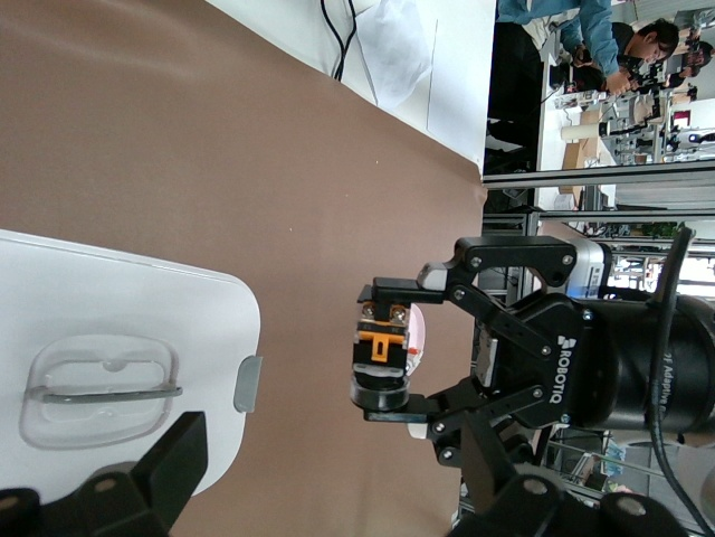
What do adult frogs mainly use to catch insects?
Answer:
Most adult frogs catch insects with their sticky tongues.
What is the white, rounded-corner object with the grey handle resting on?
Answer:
The brown surface
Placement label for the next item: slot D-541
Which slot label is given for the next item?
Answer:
Slot D-541
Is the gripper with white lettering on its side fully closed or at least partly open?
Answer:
It is at least partly open, with its fingers held apart.
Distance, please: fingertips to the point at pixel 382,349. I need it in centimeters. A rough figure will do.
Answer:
6
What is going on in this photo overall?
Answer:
Black robot equipment is positioned over a brown work surface in what looks like a lab or workshop. A white lid-like object with rounded corners is also in view. People and cluttered tables appear sideways in the background.
